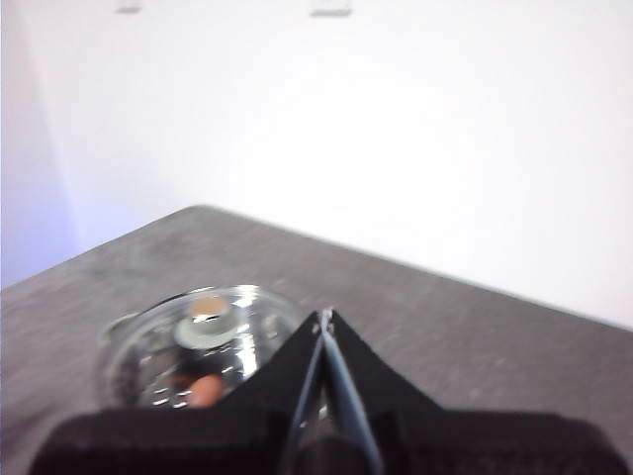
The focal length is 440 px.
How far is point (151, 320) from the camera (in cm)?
55.3
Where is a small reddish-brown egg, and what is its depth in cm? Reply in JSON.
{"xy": [205, 389], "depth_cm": 50.6}
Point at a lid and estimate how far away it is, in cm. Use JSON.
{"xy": [252, 321], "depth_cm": 57.0}
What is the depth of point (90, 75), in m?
1.19
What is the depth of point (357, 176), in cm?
90.7
